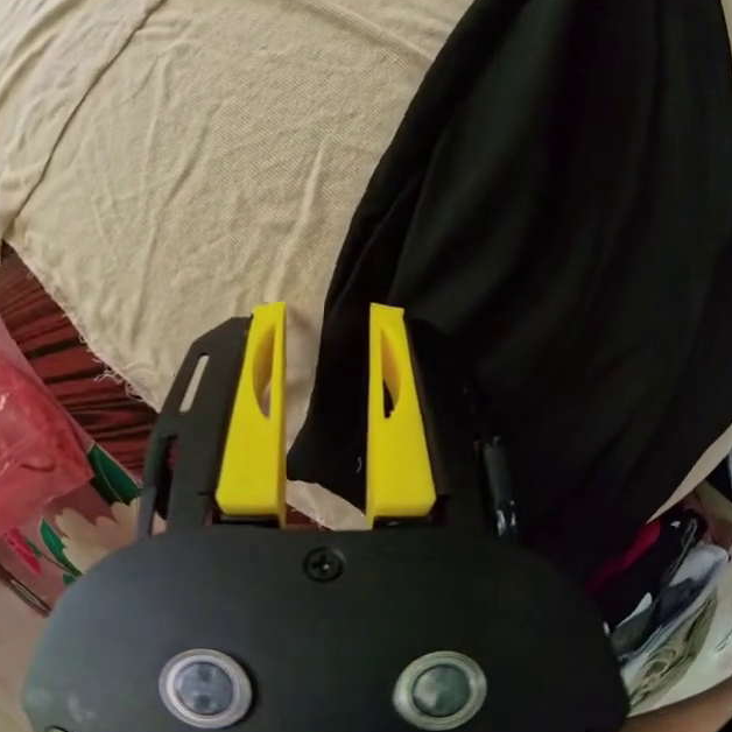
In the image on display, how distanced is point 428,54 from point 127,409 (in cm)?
36.8

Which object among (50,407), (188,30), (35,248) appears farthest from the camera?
(50,407)

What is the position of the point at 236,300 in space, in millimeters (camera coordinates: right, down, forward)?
(-89, -44, 210)

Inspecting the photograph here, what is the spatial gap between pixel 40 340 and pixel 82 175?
164 mm

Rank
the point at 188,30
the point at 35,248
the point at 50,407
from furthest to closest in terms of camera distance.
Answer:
the point at 50,407 → the point at 35,248 → the point at 188,30

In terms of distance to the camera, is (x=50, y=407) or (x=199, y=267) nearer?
(x=199, y=267)

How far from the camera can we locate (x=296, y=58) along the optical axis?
0.149m

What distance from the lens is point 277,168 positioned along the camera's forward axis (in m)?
0.179

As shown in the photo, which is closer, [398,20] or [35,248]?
[398,20]

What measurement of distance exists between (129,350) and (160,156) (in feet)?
0.500

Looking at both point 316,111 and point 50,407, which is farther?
point 50,407

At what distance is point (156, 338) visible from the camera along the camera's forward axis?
217 millimetres

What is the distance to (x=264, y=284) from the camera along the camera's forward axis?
0.679 feet

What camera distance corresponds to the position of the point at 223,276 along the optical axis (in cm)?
20.4

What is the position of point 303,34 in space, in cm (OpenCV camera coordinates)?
(-3.6, -21.9, 14.2)

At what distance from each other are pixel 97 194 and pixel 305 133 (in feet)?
0.558

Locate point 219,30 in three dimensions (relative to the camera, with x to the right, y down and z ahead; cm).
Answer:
(-9.8, -23.1, 13.3)

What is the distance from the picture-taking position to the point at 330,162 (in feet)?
0.591

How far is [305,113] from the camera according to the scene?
0.545 feet

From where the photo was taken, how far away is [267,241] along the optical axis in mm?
197

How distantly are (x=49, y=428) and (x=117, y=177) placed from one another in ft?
1.360

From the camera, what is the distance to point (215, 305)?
21.1 cm

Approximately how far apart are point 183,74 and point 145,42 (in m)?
0.056
